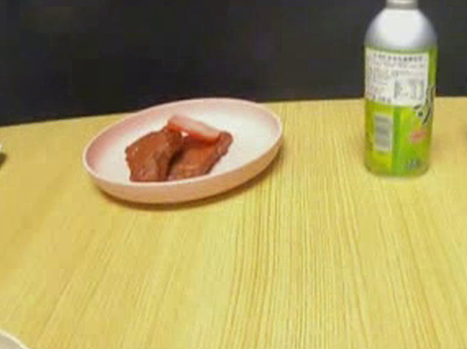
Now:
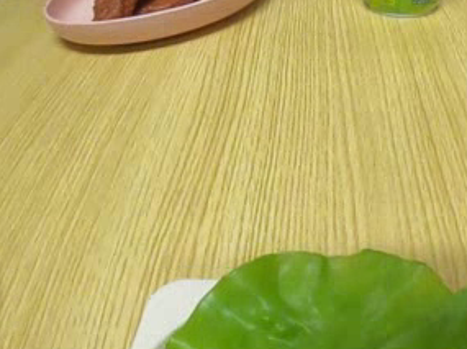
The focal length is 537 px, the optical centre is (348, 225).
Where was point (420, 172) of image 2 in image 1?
[417, 329]
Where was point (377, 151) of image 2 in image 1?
[384, 312]
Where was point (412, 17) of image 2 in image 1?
[406, 179]
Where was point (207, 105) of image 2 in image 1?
[242, 268]
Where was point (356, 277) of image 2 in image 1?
out of view
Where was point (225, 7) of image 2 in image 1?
[247, 172]
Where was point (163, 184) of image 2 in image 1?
[216, 339]
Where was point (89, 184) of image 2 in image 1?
[153, 336]
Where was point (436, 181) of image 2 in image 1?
[430, 336]
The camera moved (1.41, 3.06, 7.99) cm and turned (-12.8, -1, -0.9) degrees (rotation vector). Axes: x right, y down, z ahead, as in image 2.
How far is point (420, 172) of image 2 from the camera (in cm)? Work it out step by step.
In image 1: (417, 329)
Lens distortion: too large to triangulate
Depth by eye ≈ 25.9 cm
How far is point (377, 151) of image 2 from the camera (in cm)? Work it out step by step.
In image 1: (384, 312)
Lens distortion: too large to triangulate
Depth by eye ≈ 27.2 cm
